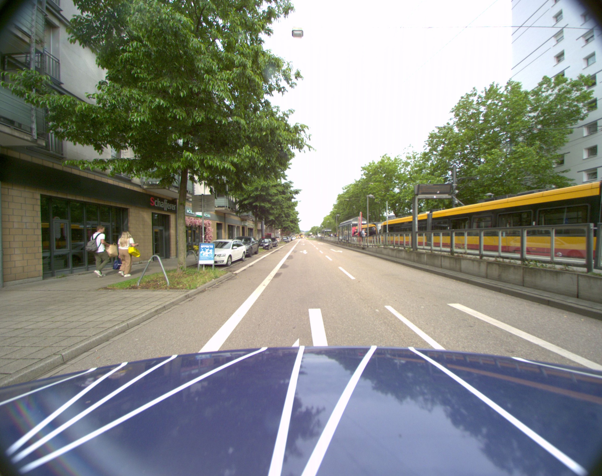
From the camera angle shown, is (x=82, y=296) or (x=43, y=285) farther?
(x=43, y=285)

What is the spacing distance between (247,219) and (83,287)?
26.5 m

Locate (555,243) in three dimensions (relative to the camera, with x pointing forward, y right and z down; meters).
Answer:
(4.48, 5.41, 0.11)

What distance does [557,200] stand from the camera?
9.24 metres

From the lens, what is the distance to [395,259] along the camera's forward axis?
12.0 metres

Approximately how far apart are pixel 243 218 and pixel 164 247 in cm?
1671

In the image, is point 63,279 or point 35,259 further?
point 63,279

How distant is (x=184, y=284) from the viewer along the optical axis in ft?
23.0

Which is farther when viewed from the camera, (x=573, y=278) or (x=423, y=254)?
(x=423, y=254)

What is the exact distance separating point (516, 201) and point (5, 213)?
817 inches

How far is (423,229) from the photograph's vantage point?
65.0 feet

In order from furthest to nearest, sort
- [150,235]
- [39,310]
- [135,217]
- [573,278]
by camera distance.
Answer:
1. [150,235]
2. [135,217]
3. [39,310]
4. [573,278]

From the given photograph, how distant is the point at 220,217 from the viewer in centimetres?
2293

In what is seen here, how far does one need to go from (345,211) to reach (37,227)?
6596cm

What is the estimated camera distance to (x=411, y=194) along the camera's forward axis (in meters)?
32.5

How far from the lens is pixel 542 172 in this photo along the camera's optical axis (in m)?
24.8

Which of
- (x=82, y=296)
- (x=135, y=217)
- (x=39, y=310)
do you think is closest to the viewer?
(x=39, y=310)

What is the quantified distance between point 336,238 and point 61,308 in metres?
32.6

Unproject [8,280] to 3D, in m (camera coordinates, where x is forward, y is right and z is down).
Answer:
(6.52, -8.89, 1.29)

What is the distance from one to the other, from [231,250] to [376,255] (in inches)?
369

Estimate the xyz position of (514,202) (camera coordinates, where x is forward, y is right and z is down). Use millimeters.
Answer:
(11202, 11311, -1879)

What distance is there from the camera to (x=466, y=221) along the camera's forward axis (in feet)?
58.1

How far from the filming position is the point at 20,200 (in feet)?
22.5
